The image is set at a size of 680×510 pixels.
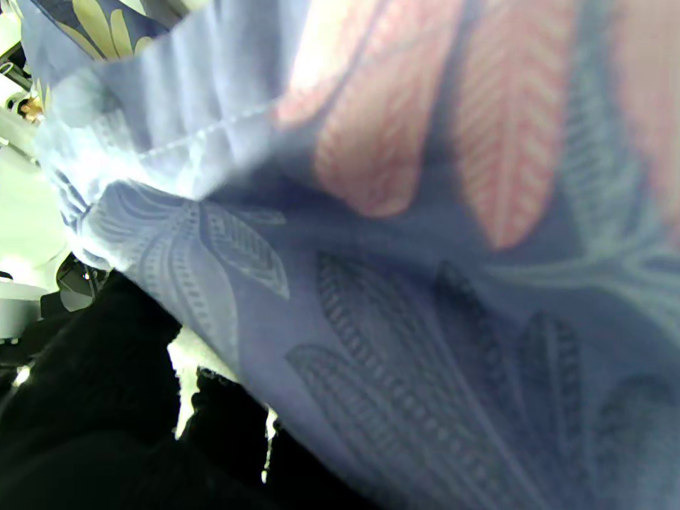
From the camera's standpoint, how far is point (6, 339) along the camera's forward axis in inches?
7.25

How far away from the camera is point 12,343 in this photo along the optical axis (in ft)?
0.611

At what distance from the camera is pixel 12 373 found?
0.191 meters

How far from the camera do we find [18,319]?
189mm
